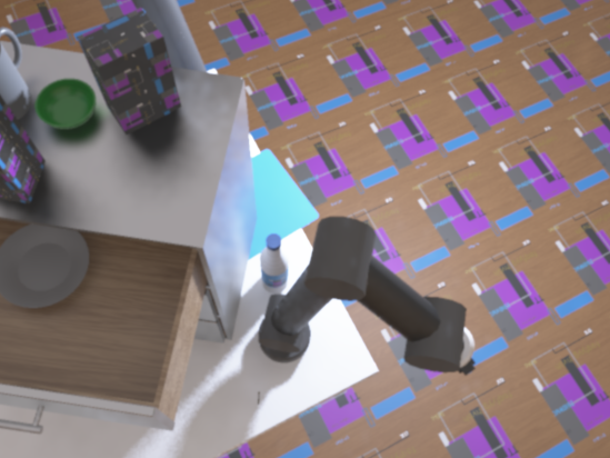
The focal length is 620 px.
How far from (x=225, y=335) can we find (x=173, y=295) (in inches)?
13.67

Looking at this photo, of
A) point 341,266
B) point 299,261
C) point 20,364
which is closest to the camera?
point 341,266

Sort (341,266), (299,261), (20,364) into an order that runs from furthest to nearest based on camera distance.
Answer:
(299,261) → (20,364) → (341,266)

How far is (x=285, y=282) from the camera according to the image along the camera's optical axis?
1.343m

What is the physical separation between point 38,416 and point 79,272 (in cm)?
23.7

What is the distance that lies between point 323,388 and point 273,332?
0.199 m

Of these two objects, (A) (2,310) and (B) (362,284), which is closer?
(B) (362,284)

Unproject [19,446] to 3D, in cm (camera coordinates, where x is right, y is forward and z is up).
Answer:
(-55.8, 123.7, -42.5)

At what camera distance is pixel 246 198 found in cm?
121.2

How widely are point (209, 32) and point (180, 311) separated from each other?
2118mm

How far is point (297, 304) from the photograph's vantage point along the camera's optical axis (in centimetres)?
101.4

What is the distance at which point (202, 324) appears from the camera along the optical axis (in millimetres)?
1196

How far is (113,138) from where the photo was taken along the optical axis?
0.927 meters

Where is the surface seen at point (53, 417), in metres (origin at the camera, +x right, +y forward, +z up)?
(-0.502, 1.261, -0.376)

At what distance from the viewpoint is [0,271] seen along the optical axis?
0.996 meters

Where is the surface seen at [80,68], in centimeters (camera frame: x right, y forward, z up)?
(-35.2, 97.7, 25.2)

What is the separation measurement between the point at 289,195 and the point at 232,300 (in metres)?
0.339

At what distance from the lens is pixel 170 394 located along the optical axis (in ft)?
2.857

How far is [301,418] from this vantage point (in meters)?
2.072

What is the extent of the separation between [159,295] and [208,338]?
32.1 cm

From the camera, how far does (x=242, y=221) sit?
3.991ft

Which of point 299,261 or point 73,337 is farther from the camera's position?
point 299,261

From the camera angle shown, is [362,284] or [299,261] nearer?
[362,284]
